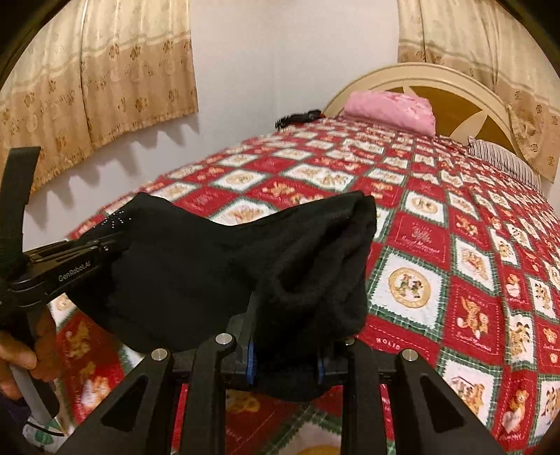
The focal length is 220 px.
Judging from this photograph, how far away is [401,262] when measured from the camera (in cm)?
21.9

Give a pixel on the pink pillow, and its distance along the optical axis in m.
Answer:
(389, 108), 0.946 m

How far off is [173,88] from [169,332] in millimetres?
1344

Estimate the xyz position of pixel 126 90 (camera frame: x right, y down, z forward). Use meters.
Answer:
(-0.806, -0.781, 0.677)

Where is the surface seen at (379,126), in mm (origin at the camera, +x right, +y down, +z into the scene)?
(541, -644, 995)

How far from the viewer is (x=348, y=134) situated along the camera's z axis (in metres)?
0.78

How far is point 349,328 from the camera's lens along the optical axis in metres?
0.08

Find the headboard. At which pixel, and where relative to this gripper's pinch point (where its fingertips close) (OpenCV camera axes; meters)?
(402, 75), offset (0.846, -1.209, 0.873)

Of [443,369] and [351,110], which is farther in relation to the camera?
[351,110]

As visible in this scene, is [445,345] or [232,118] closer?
[445,345]

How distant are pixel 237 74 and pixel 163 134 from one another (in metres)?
0.77

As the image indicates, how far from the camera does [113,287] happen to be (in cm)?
15.5

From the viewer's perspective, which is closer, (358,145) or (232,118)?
(358,145)

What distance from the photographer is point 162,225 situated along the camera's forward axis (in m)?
0.20

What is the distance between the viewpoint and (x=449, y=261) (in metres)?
0.21

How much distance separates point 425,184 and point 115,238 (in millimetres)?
540

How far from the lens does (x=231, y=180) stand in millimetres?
412

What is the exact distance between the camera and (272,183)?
1.292 feet

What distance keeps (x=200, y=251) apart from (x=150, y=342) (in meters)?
0.10
